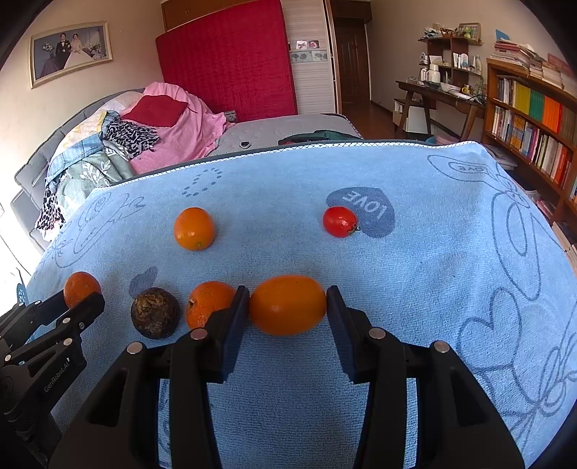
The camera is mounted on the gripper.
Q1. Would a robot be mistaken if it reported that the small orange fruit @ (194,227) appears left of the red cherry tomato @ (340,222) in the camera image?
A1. no

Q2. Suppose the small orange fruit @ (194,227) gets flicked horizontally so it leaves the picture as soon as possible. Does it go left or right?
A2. left

